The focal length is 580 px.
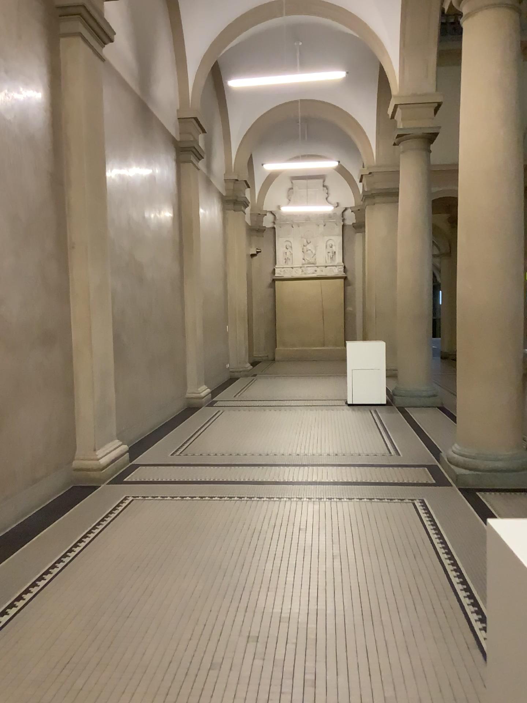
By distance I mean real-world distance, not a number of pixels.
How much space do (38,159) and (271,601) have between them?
3661 millimetres

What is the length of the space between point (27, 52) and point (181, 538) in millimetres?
3699

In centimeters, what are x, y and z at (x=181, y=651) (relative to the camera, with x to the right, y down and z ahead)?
(-37, 133, 257)

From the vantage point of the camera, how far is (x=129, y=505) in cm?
450

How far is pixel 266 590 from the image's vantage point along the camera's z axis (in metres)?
3.09

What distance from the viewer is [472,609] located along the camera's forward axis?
8.86 feet

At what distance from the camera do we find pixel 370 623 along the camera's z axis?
9.03ft

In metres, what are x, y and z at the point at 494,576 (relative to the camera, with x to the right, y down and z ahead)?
(0.49, 0.48, 1.24)

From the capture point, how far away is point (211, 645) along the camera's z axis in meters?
2.60

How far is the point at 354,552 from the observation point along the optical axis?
356 cm

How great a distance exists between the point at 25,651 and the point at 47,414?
8.13ft

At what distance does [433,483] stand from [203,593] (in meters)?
2.37

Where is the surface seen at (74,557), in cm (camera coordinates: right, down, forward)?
(-117, 128, 359)

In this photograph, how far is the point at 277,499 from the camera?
4.59 meters

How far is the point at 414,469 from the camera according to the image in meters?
4.98

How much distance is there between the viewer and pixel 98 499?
4.64m
